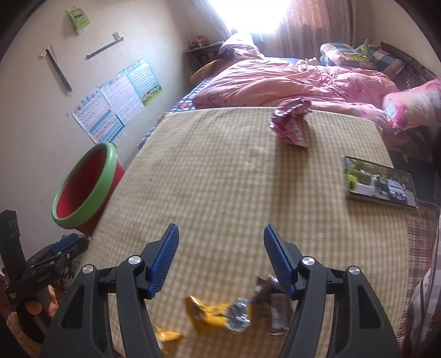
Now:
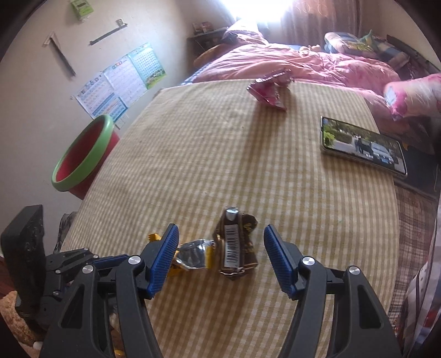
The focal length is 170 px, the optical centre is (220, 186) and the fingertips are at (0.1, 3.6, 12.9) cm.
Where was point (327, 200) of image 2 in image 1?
[352, 248]
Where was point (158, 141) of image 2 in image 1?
[172, 182]
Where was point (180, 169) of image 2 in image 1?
[204, 220]
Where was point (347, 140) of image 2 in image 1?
[368, 181]
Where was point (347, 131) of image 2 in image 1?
[367, 170]
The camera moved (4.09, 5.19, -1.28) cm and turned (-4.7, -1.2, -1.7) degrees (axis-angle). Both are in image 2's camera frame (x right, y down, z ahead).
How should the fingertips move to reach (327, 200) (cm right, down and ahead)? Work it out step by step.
In image 1: (352, 248)
Lens distortion: too large to triangulate
Estimated depth: about 16.7 cm
Right of the camera: about 12.2 cm
Down from the camera: about 1.7 cm
From the fingertips = (right, down, depth) - fingertips = (12.2, 1.7, 16.7) - (0.1, 3.6, 12.9) = (12.1, -1.9, 3.8) cm
Between the fingers? no
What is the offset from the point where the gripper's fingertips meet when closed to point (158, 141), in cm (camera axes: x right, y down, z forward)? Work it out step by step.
In image 1: (172, 182)
Lens distortion: too large to triangulate
Estimated depth: about 29.9 cm
Right of the camera: about -11.8 cm
Down from the camera: about -8.4 cm
From the fingertips = (right, down, depth) - fingertips = (-11.8, -8.4, 29.9) - (0.1, 3.6, 12.9) = (-11.9, -12.0, 17.0) cm
Between the fingers? no
